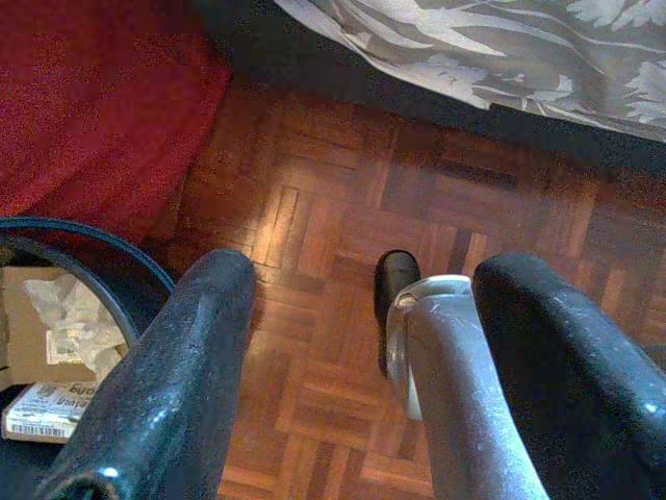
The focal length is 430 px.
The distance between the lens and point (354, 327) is 655 mm.
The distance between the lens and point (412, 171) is 644 mm.
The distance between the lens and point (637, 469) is 53 mm.
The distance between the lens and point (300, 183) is 647 mm.
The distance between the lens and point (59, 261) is 346 mm.
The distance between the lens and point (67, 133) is 396 mm.
